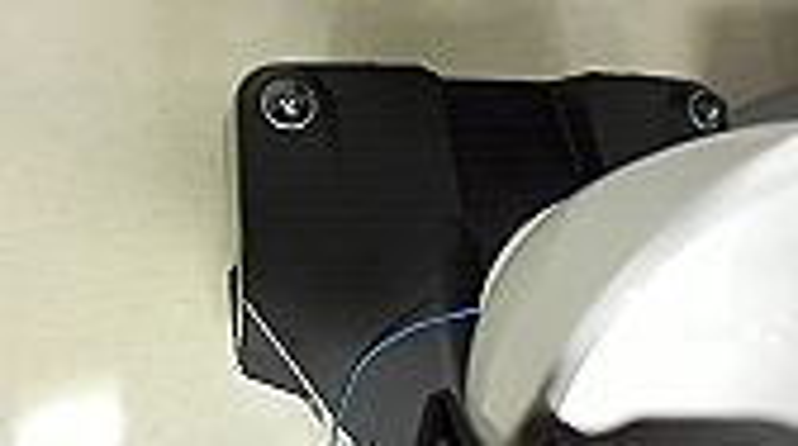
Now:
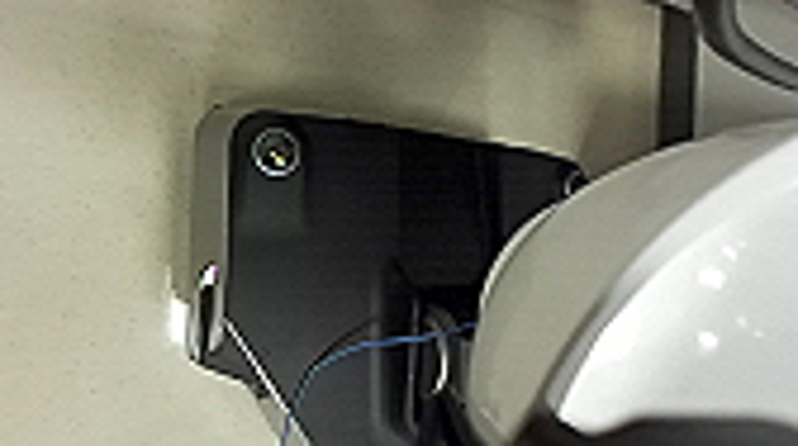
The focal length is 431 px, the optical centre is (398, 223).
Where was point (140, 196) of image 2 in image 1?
[198, 217]
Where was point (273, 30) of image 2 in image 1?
[310, 31]
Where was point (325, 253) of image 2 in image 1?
[362, 217]
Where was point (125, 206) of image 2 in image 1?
[185, 228]
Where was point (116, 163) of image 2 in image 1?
[173, 187]
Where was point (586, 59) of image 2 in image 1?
out of view
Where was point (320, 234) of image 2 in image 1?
[353, 194]
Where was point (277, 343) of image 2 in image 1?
[312, 332]
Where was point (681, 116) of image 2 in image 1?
out of view
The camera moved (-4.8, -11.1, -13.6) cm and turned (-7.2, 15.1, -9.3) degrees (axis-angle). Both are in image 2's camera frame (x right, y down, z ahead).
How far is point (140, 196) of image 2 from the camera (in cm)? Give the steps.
Match in image 1: (198, 217)
Lens distortion: small
With the camera's turn undone = (198, 217) rotated by (7.2, -15.1, 9.3) degrees = (41, 107)
Shift in x = 41 - 140 = -99 px
Pixels from centre = 41 - 398 = -357 px
Depth = (focal length * move right - pixels from centre * move ahead) / shift = (431 * (-4.8) - (-357) * (-13.6)) / (-99) = (-2068.8 - 4855.2) / (-99) = -6924 / (-99) = 69.9 cm
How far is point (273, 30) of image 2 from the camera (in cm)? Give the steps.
Match in image 1: (310, 31)
Lens distortion: small
With the camera's turn undone = (310, 31) rotated by (7.2, -15.1, 9.3) degrees = (215, -84)
Shift in y = -84 - 30 = -114 px
Pixels from centre = -84 - 223 = -307 px
Depth = (focal length * move down - pixels from centre * move ahead) / shift = (431 * (-11.1) - (-307) * (-13.6)) / (-114) = (-4784.1 - 4175.2) / (-114) = -8959.3 / (-114) = 78.6 cm
